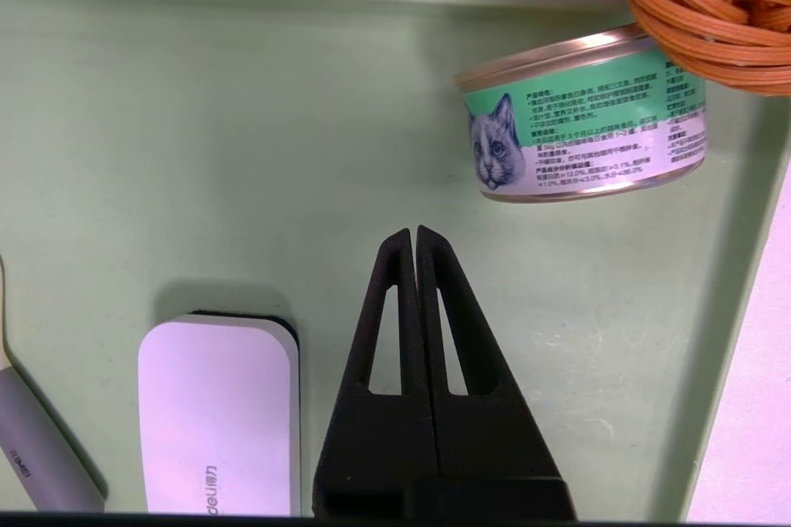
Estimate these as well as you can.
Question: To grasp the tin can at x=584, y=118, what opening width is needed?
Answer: 3.7 cm

